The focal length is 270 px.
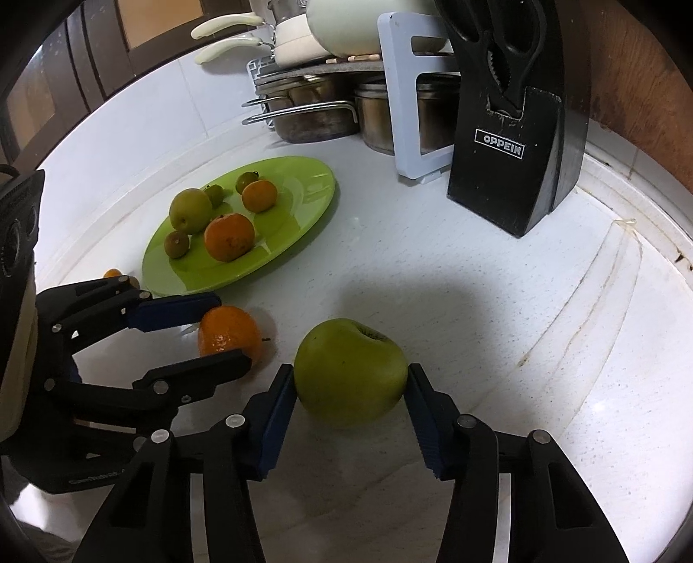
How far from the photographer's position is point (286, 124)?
0.345 metres

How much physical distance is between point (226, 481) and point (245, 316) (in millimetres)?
98

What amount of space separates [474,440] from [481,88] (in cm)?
20.9

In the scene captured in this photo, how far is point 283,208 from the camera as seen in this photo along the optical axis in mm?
239

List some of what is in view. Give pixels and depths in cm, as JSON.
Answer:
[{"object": "apple", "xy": [350, 372], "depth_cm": 9.4}]

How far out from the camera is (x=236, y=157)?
399 millimetres

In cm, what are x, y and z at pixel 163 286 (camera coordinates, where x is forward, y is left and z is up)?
(18.9, 16.1, 1.0)

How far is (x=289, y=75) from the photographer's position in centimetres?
25.8

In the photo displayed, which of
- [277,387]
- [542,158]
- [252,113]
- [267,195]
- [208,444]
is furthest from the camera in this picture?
[252,113]

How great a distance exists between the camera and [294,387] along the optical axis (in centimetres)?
10.9

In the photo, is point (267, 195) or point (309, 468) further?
point (267, 195)

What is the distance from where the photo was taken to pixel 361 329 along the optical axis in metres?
0.114

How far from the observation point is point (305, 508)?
3.88 inches

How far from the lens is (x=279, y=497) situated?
103mm

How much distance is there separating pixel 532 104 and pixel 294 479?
0.258 meters

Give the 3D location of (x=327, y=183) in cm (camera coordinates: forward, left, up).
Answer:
(22.9, 2.1, 10.4)

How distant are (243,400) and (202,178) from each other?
406mm

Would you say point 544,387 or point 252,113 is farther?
point 252,113
